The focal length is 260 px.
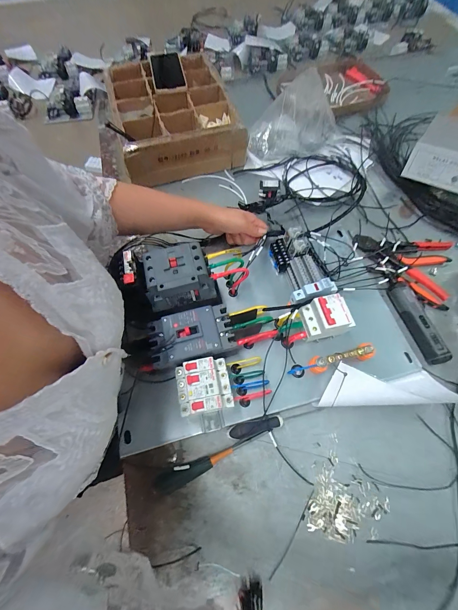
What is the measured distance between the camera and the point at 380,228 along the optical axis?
569 millimetres

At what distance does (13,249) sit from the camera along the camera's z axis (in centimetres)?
19.9

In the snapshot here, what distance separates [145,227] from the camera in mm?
459

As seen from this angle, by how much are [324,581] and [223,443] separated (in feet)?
0.693

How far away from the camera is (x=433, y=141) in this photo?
0.519m

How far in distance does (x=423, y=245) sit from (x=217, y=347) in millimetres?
488

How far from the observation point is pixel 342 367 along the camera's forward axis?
0.408m

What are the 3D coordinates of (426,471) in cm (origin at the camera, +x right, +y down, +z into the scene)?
(29.3, 24.8, 38.7)

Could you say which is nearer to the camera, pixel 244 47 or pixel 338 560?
pixel 338 560

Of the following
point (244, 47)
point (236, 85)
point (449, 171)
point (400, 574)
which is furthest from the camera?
point (244, 47)

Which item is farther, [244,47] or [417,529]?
[244,47]

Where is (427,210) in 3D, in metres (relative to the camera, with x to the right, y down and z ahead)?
(0.447, -0.212, 0.586)

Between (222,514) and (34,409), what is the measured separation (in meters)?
0.320

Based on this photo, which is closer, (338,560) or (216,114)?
(338,560)

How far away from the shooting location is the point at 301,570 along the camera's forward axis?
1.143 feet

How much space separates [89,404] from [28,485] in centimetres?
6.3

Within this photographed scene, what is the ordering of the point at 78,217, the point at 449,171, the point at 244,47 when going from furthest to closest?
the point at 244,47 > the point at 449,171 > the point at 78,217

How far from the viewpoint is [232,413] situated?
0.415m

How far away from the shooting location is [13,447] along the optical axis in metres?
0.173

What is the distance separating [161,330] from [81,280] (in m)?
0.186

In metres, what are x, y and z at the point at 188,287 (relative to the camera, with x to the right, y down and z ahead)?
(-0.060, -0.026, 0.391)

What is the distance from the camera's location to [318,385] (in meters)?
0.433

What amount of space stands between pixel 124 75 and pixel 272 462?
903mm
